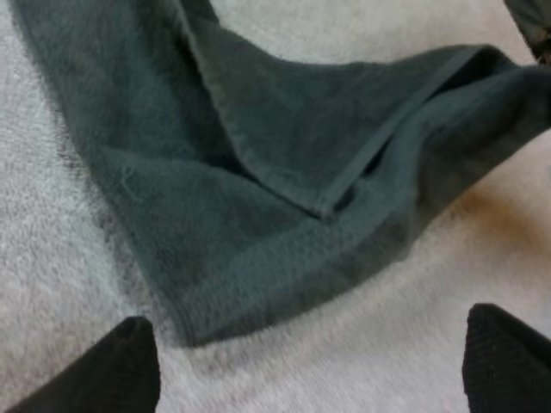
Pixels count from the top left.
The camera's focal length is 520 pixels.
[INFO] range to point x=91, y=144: 26 cm
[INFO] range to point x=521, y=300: 42 cm
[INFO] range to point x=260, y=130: 30 cm
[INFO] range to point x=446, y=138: 31 cm
